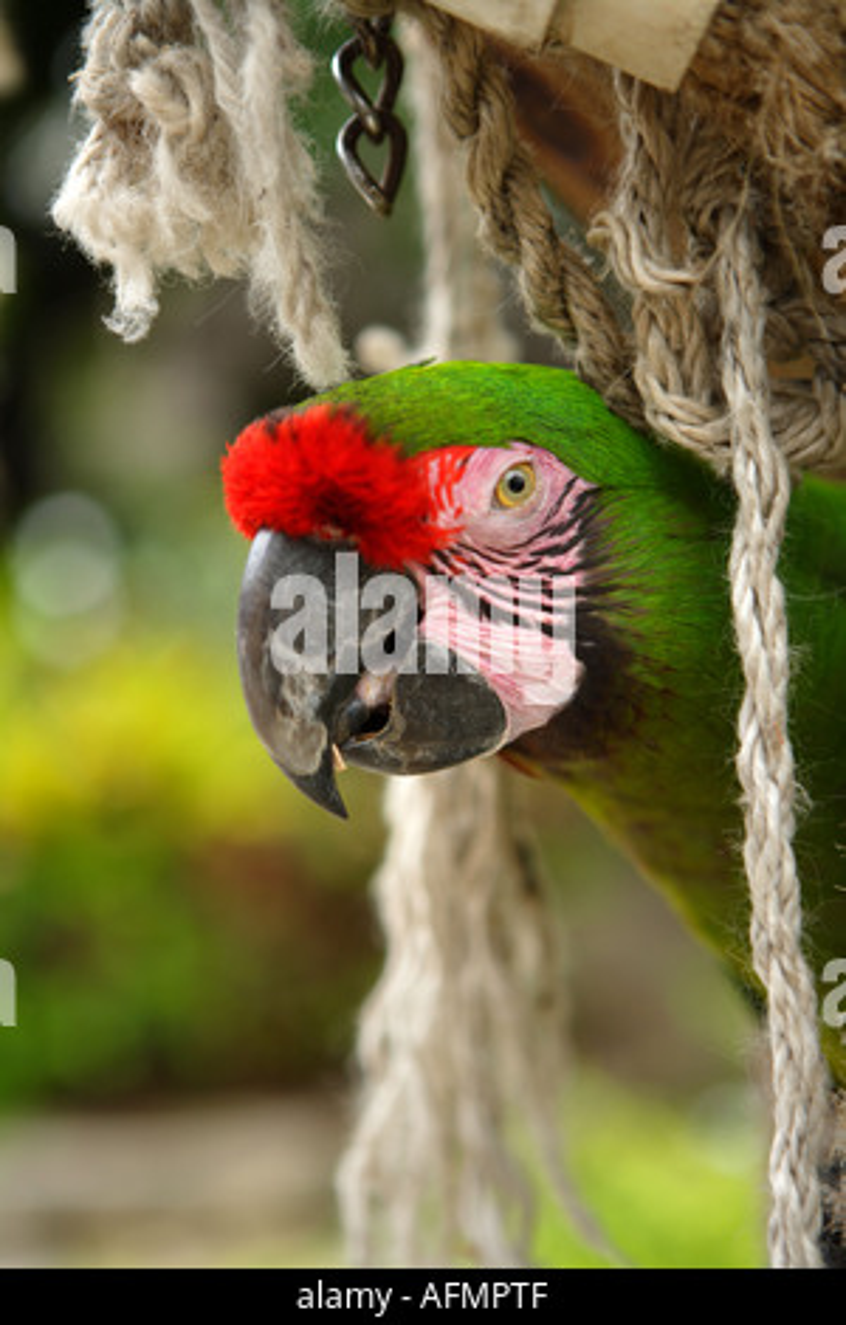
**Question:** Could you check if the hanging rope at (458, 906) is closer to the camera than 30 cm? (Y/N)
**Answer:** N.

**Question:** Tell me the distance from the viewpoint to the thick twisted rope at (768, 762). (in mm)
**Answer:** 396 mm.

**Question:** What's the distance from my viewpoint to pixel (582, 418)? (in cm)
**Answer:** 47.2 cm.

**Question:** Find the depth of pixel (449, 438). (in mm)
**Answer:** 462 mm.

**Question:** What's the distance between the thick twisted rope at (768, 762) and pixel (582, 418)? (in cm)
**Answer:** 11.6 cm.

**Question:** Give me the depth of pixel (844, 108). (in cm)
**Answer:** 40.5 cm.

